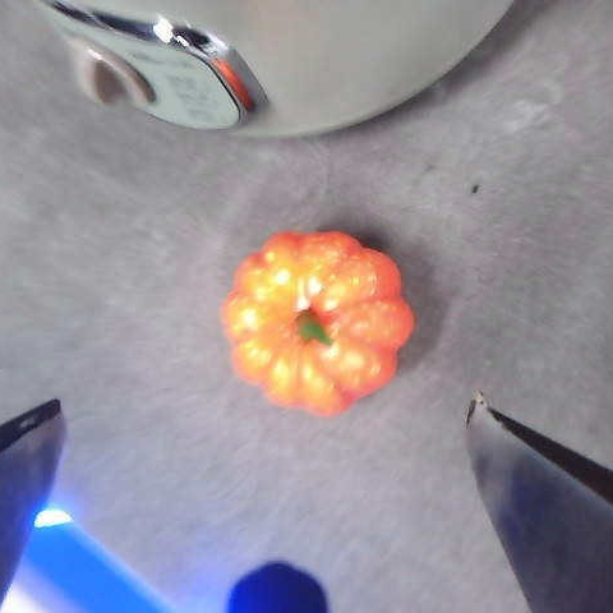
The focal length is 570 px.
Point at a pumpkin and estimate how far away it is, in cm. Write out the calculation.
Position in the image: (318, 319)
Edge pixels: (281, 406), (350, 236)
Size in the image = sqrt((350 - 281)**2 + (406 - 236)**2) = 183 px
Physical size ~ 8.2 cm
Distance from the camera = focal length * physical size / size in the image = 570 * 8.2 / 183 = 25.5 cm
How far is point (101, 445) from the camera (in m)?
0.311
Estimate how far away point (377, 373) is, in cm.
24.4
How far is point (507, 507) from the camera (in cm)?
9.6
